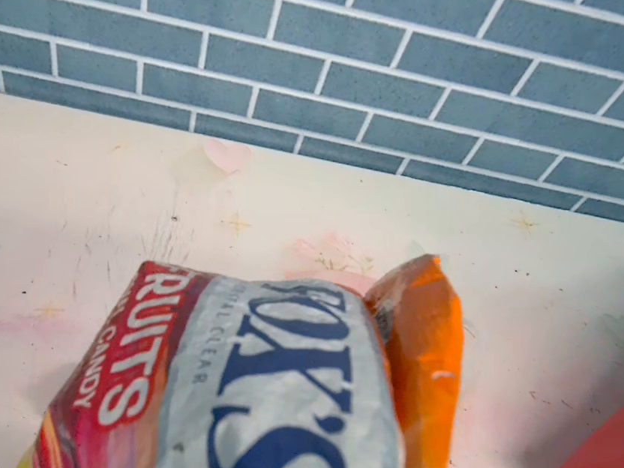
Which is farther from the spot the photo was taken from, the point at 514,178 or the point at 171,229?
point at 514,178
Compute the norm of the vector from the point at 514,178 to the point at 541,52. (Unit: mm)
136
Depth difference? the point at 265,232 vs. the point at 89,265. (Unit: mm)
89
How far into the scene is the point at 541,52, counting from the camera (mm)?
564
